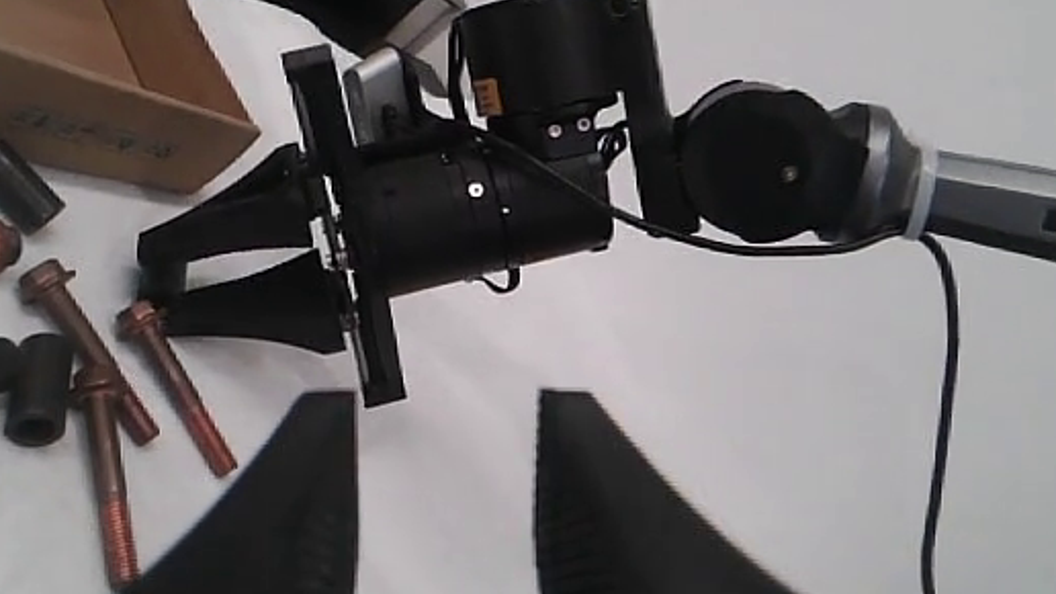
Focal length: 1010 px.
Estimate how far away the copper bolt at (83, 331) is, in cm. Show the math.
True size ≈ 7.2 cm
Edges: (34, 268), (159, 428)
Apparent size = sqrt((159 - 34)^2 + (428 - 268)^2) = 203 px
Depth = focal length * true size / apparent size = 1010 * 7.2 / 203 = 35.8 cm
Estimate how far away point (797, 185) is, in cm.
35.9
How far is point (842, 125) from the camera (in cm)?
37.2
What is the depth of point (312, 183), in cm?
34.0
